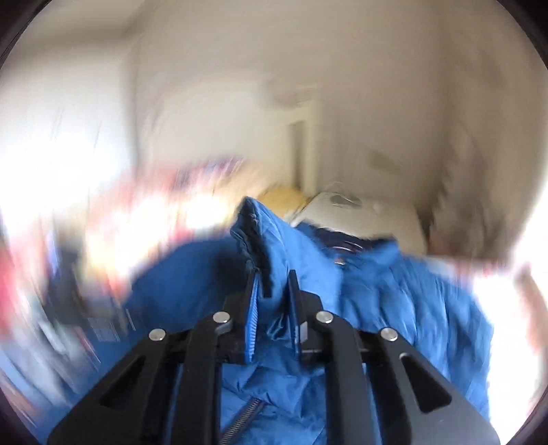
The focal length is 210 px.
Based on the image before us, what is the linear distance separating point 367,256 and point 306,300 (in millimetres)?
217

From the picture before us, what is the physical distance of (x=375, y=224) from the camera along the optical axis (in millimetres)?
700

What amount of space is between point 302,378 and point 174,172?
1634 mm

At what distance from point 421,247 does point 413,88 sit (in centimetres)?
67.9

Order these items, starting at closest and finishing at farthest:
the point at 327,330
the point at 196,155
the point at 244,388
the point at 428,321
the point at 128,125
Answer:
1. the point at 327,330
2. the point at 244,388
3. the point at 428,321
4. the point at 196,155
5. the point at 128,125

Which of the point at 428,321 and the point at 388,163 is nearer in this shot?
the point at 428,321

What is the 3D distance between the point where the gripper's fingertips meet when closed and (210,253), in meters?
0.161

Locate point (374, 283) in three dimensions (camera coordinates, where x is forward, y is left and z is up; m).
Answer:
(0.232, -0.124, -0.070)

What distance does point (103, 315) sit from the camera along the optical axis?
0.535 ft

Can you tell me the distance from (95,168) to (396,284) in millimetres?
2260

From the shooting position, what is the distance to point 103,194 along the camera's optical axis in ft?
5.070

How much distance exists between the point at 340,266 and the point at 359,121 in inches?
32.08

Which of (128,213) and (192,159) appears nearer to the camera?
(128,213)

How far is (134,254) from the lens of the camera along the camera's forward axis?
348 millimetres

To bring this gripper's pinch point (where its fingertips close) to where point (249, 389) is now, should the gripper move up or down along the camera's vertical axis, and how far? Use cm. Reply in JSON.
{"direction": "down", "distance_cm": 10.2}

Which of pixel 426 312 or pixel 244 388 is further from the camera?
pixel 426 312

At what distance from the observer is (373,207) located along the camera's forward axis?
31.98 inches

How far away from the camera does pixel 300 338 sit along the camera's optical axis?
0.068 m

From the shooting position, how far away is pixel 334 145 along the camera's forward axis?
0.920m

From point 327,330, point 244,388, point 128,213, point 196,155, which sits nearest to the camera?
point 327,330

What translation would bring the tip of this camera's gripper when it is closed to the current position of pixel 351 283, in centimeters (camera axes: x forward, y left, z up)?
(10.4, -9.1, -3.1)

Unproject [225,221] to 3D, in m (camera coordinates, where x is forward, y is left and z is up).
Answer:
(0.482, 0.110, 0.011)

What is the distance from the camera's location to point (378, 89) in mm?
702

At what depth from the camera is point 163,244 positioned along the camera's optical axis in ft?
1.291

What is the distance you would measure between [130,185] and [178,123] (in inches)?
23.10

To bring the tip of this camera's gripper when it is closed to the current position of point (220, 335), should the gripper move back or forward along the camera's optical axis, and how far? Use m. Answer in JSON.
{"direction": "back", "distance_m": 0.059}

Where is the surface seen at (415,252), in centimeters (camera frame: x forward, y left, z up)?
(53.7, -43.2, -8.0)
